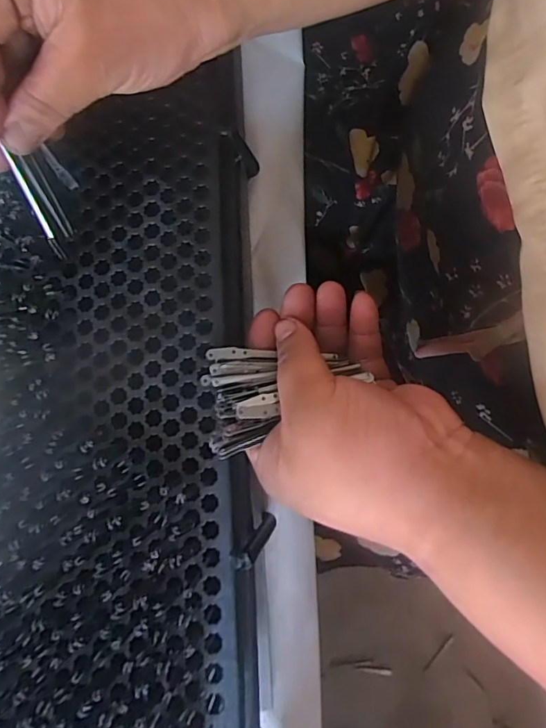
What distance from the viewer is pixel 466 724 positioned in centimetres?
79.3

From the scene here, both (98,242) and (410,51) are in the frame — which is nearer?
(98,242)

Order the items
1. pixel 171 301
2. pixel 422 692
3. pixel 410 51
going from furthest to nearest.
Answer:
1. pixel 422 692
2. pixel 410 51
3. pixel 171 301

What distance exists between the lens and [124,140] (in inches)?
10.49

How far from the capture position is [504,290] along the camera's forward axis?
24.4 cm

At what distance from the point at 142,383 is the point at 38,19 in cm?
16.6

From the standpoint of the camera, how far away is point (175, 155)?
0.855 ft

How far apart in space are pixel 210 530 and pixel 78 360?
106 mm

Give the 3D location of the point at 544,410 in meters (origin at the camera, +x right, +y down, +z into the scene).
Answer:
(0.127, 0.020, 0.220)

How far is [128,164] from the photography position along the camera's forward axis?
0.267 meters

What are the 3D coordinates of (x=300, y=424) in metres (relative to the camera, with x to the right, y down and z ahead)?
(0.013, 0.021, 0.215)

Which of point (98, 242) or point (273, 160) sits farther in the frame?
point (273, 160)

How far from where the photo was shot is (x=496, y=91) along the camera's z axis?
0.202 metres

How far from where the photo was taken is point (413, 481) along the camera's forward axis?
0.653 ft

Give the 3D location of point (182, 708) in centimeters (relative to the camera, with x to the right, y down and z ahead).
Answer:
(-3.4, 14.3, 26.0)

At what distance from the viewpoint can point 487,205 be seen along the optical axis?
23.4cm

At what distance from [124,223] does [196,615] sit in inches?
7.57

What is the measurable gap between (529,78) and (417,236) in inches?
5.19

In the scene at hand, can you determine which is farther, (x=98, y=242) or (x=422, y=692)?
(x=422, y=692)

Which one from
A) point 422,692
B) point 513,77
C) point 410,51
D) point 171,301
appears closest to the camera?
point 513,77

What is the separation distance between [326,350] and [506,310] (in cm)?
9.9

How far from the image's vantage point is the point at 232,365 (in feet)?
0.828

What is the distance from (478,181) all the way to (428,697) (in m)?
0.809
